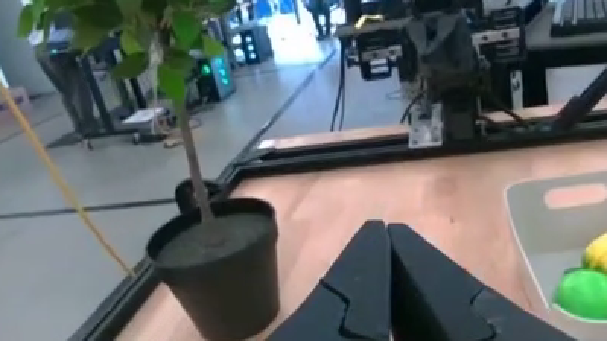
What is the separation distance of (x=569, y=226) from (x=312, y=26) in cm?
459.6

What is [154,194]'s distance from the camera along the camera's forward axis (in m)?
3.107

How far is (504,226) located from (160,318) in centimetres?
37.7

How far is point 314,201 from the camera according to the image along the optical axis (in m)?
0.692

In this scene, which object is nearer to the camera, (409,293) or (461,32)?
(409,293)

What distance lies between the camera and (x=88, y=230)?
9.564 ft

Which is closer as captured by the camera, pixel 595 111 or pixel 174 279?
pixel 174 279

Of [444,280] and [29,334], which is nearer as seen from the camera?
[444,280]

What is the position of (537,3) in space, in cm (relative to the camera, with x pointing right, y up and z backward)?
(56.4, 40.1, -112.9)

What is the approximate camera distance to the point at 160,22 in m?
0.362

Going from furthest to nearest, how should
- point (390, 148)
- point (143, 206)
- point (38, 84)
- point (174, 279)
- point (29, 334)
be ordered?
point (38, 84), point (143, 206), point (29, 334), point (390, 148), point (174, 279)

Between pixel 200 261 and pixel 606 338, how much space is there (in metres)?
0.313

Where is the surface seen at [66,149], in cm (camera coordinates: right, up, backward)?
(-211.6, 18.7, -460.0)

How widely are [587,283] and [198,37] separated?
339mm

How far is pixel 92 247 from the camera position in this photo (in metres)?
2.715

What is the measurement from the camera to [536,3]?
1.114 m

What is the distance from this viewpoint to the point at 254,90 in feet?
15.038

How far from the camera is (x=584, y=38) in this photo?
36.19 inches

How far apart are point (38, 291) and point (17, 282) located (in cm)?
21.2

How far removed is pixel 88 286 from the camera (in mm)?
2331

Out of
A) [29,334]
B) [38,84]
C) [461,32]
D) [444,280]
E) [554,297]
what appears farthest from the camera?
[38,84]

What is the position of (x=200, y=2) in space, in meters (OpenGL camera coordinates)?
(-0.073, 0.121, -0.359)

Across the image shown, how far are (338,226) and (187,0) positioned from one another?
1.124 ft
